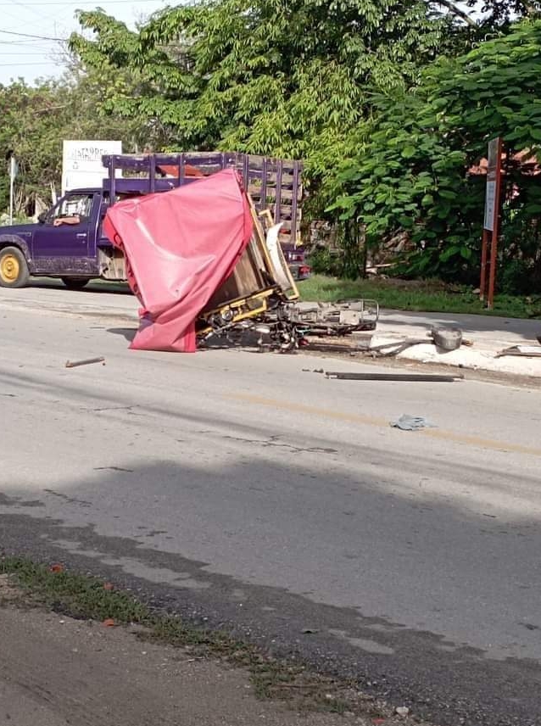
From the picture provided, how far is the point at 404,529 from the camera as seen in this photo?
21.4ft

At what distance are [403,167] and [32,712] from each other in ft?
70.3

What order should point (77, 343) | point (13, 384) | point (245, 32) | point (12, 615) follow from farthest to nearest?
point (245, 32) → point (77, 343) → point (13, 384) → point (12, 615)

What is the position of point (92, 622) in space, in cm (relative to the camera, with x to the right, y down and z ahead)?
(-76, 111, 493)

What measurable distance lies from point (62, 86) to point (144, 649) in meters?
58.3

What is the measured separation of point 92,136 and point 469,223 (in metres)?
32.4

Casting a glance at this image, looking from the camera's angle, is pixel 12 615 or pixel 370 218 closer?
pixel 12 615

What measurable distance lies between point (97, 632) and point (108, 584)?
643 millimetres

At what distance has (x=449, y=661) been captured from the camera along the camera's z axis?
459 cm

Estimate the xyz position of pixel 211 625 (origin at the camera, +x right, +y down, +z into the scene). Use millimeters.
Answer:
(-254, 1130, 4958)

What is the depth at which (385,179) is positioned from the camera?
2450 cm

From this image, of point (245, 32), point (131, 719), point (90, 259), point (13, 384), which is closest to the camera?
point (131, 719)

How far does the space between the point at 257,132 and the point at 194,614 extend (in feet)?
82.2

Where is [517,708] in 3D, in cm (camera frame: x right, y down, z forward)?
(89, 124, 412)

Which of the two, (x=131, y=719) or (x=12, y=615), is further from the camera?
(x=12, y=615)

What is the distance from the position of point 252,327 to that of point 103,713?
10890 millimetres

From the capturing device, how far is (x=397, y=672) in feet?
14.6

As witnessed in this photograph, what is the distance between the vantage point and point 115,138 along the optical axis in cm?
5134

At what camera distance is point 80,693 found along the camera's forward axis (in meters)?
4.18

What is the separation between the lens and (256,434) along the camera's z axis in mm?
9245

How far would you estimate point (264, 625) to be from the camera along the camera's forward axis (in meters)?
4.96

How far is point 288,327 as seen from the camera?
14662 millimetres

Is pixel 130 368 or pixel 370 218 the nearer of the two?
pixel 130 368
